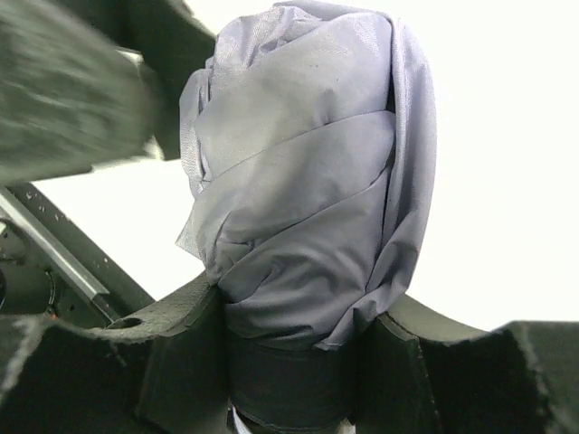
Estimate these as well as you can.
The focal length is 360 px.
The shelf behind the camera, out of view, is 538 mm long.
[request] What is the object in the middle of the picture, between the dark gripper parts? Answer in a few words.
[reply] A bundle of folded lavender-grey fabric, likely a closed umbrella
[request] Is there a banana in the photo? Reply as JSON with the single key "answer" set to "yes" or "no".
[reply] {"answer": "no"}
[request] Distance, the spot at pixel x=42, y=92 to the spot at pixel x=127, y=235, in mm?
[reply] 357 mm
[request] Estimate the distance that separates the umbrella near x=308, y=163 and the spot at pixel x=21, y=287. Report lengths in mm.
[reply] 402 mm
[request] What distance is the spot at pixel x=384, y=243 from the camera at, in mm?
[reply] 102 mm
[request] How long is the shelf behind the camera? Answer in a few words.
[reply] 538 mm
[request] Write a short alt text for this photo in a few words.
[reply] Gripper holding a wrapped fabric bundle
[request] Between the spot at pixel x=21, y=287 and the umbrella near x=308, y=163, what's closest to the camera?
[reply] the umbrella near x=308, y=163
